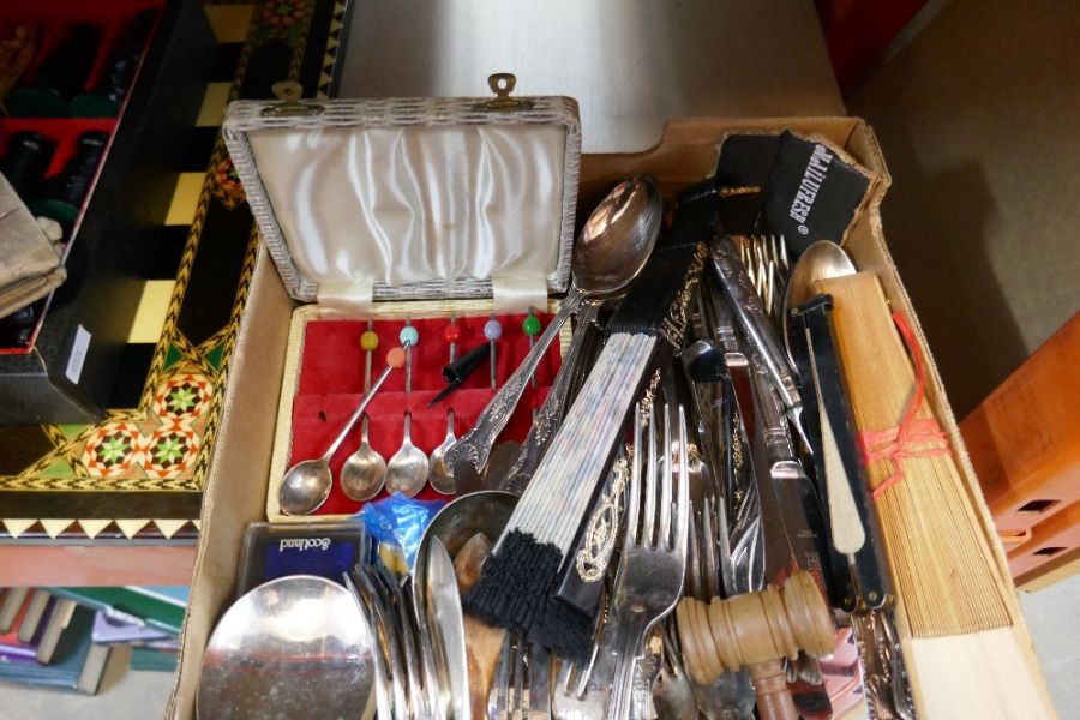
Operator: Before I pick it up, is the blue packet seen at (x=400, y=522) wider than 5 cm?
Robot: No.
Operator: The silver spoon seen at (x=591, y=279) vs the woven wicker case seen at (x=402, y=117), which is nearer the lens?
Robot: woven wicker case
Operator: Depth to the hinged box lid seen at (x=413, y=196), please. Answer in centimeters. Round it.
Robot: 46
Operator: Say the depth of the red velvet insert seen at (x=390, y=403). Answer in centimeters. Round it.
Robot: 47
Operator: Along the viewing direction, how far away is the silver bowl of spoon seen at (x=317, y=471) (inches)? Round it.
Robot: 18
